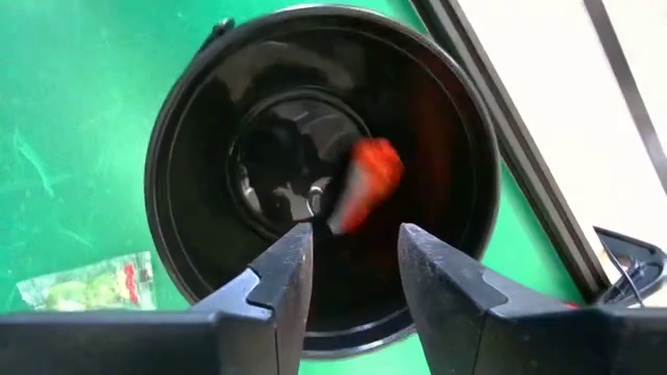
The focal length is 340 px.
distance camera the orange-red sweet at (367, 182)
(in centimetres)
It's roughly 22.5 cm from the lens.

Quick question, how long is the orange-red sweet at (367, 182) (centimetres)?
6.7 cm or so.

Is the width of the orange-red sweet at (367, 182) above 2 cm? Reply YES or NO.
YES

